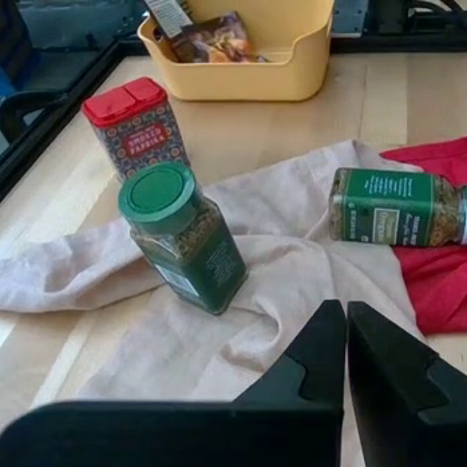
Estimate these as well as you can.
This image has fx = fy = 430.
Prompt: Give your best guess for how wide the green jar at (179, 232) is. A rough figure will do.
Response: 0.05 m

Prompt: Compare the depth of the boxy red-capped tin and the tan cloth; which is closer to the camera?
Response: the tan cloth

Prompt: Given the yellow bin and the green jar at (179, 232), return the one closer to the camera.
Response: the green jar

